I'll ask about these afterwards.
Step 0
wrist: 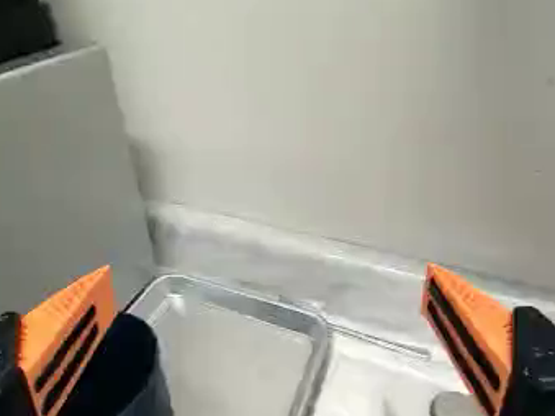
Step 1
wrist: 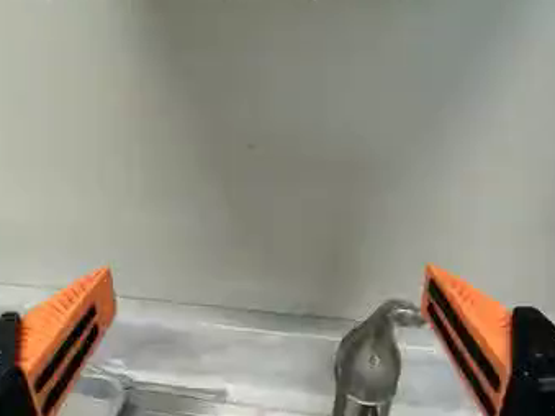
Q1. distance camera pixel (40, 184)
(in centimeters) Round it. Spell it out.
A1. Thirty-eight centimetres.

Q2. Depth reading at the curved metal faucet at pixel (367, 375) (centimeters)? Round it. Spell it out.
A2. Twenty-nine centimetres.

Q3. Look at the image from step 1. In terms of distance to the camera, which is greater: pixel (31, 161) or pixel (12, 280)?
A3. Pixel (12, 280).

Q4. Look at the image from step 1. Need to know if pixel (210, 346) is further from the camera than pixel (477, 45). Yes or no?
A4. Yes.

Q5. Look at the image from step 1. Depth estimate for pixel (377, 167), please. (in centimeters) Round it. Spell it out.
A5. Thirty-three centimetres.

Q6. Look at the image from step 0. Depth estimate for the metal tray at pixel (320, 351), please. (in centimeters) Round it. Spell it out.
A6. Forty-four centimetres.

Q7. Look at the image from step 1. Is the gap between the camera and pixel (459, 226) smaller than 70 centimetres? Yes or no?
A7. Yes.

